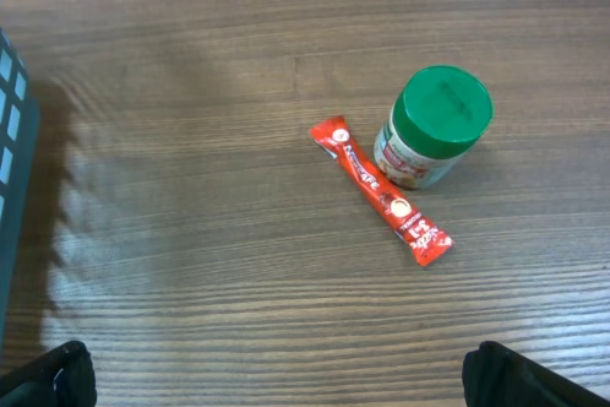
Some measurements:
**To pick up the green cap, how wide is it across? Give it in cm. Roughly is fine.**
7

